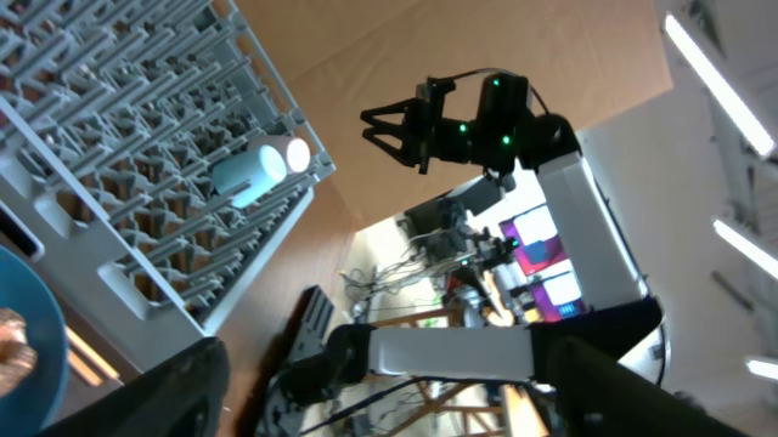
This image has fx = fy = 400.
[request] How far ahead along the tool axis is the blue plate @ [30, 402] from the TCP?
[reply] 12.3 centimetres
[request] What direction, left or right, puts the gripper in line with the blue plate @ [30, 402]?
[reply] Left
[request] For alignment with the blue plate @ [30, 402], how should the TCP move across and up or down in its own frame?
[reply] Left: 25.9 centimetres / down: 17.0 centimetres
